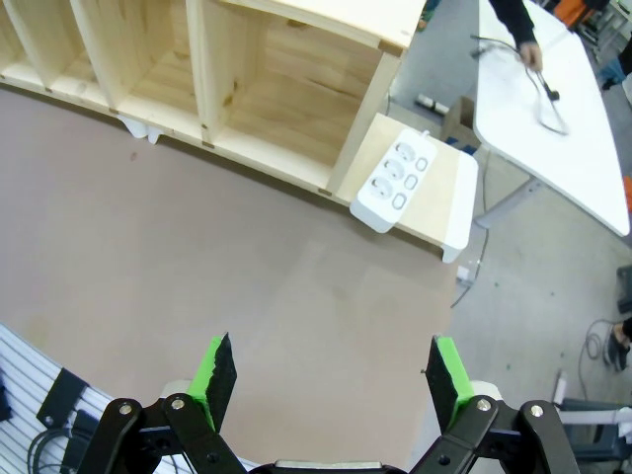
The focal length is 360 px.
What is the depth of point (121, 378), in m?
0.432
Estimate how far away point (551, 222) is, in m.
1.863
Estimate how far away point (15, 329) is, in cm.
41.1
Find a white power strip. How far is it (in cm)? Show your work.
Position in the image: (380, 202)
Edges: (377, 165), (415, 191)
Span in the image = sqrt((415 - 377)^2 + (191 - 165)^2) = 46 px
Real span: about 6.9 cm
Distance from the camera = focal length * real span / span in the image = 360 * 6.9 / 46 = 54.0 cm
